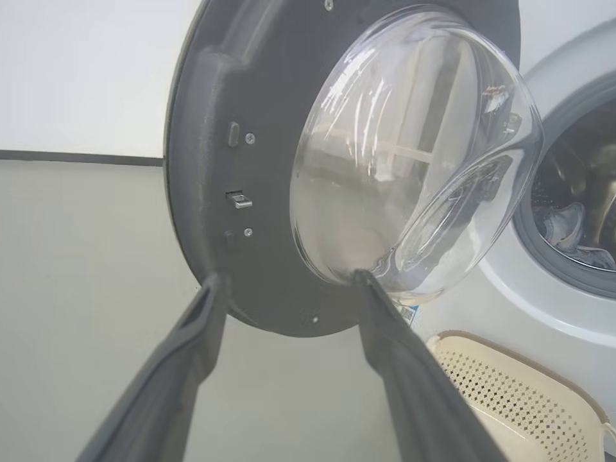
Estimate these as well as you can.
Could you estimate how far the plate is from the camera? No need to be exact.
Not in this picture
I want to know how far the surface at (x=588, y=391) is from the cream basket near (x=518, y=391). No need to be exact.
0.10 m
